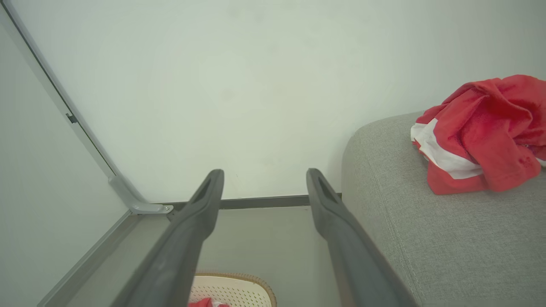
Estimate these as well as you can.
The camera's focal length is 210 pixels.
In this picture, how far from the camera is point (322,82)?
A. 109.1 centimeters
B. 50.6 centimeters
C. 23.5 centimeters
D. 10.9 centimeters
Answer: B. 50.6 centimeters
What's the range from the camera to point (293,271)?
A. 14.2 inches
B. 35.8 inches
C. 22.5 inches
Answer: C. 22.5 inches
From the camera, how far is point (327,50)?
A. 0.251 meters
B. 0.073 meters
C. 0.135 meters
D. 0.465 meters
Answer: D. 0.465 meters
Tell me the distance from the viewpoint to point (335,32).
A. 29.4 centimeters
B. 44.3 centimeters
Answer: B. 44.3 centimeters
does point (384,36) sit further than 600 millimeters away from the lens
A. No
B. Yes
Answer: A. No
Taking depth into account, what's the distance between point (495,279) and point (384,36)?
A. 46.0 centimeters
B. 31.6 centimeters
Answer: A. 46.0 centimeters
